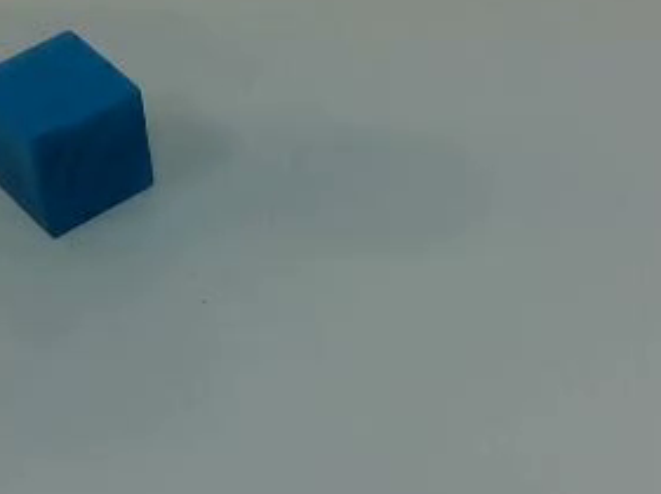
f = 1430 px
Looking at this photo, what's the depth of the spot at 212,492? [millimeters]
about 468mm
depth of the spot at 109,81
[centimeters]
about 54.3cm
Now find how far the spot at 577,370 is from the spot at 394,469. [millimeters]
about 78mm
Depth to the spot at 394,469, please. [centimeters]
about 47.5cm
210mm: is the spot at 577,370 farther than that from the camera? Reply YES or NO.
YES
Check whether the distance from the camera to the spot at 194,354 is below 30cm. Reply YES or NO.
NO
